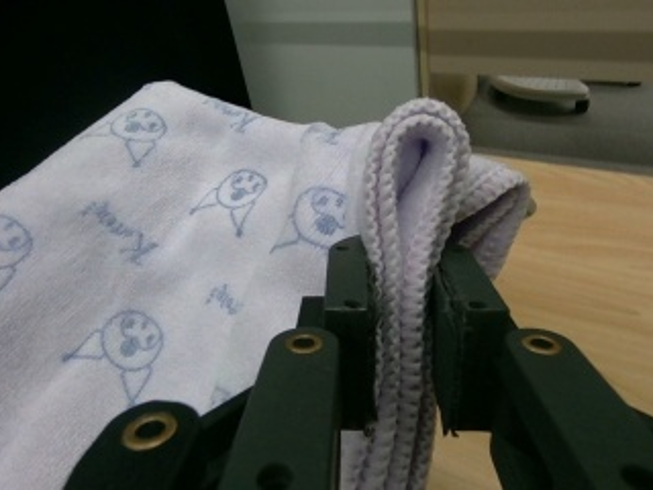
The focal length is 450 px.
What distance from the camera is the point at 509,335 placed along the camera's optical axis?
70 millimetres

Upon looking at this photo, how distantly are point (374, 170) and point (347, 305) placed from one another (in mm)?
31

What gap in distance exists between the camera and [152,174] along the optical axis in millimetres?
151

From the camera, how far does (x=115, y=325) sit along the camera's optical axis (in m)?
0.119

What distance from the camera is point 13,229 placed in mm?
125

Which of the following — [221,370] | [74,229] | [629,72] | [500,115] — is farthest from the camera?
[500,115]

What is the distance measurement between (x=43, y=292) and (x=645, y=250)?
0.386 m

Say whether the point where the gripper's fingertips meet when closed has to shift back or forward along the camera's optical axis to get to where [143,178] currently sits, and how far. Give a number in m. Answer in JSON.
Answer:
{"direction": "forward", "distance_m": 0.037}

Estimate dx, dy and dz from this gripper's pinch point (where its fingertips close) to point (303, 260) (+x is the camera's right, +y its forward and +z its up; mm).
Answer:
(-22, 0, 3)

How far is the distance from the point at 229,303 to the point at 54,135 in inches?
48.59

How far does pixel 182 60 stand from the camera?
4.321 ft

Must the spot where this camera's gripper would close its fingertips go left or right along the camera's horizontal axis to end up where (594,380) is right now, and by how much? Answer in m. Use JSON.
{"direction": "right", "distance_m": 0.020}

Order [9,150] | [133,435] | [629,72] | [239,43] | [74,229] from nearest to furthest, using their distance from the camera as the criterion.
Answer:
1. [133,435]
2. [74,229]
3. [9,150]
4. [629,72]
5. [239,43]

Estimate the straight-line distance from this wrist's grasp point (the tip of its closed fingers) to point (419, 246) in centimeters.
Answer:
2.2

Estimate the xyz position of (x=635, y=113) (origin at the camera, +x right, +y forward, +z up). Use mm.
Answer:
(1169, 1590, 498)

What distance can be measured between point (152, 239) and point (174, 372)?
0.153 feet

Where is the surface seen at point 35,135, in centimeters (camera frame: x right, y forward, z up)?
(-69.1, 109.9, 26.0)

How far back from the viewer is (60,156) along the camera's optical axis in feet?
0.496

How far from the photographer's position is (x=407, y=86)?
1.460 meters

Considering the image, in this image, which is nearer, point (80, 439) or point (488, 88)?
point (80, 439)

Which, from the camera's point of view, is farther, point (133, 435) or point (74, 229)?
point (74, 229)

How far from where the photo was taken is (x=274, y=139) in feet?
0.519

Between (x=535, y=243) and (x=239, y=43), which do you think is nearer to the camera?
(x=535, y=243)

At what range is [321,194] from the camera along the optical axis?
124 millimetres

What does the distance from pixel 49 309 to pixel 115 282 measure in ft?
0.054

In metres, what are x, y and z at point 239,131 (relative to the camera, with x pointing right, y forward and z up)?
(-0.031, 0.163, 0.041)

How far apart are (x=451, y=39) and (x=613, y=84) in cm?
95.1
